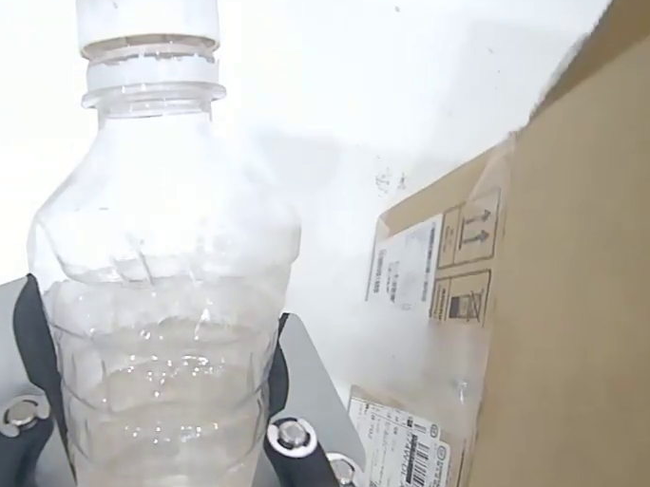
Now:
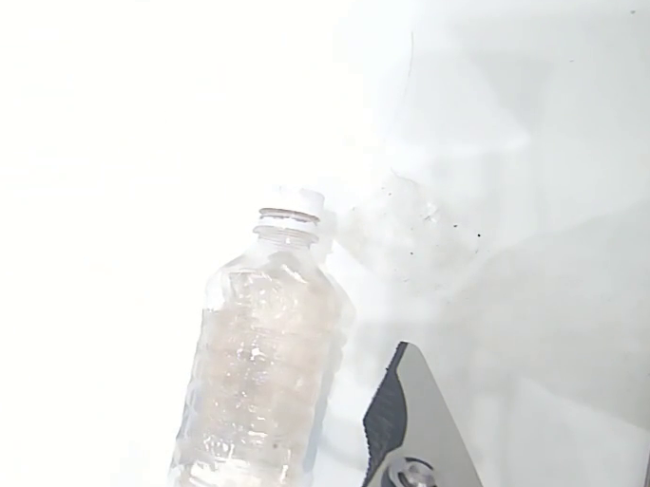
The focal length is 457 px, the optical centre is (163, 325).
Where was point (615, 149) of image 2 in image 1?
[340, 224]
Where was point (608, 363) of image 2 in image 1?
[328, 349]
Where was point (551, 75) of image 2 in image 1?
[310, 174]
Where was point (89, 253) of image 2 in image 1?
out of view
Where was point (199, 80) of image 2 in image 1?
[92, 132]
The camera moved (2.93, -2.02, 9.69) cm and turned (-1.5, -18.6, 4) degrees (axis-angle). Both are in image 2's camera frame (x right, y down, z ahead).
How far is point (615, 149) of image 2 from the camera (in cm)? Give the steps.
In image 1: (340, 224)
Lens distortion: too large to triangulate
Depth ~ 19.7 cm
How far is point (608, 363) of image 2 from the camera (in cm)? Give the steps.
In image 1: (328, 349)
Lens distortion: too large to triangulate
Depth ~ 20.2 cm
